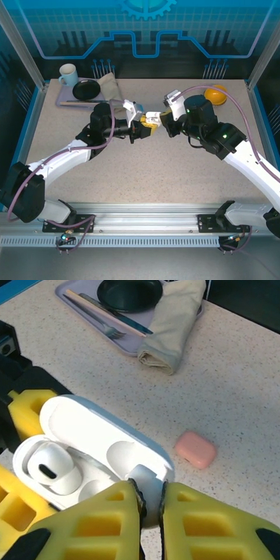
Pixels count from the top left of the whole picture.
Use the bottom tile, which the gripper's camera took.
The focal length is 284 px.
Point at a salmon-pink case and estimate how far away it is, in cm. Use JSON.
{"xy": [195, 449], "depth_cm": 42.2}
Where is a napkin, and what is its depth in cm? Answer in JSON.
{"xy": [172, 325], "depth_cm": 56.5}
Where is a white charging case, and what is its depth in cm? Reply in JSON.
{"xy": [35, 452], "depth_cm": 10.7}
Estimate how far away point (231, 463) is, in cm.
42.9
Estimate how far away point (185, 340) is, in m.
0.56
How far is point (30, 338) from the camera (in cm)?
59.4
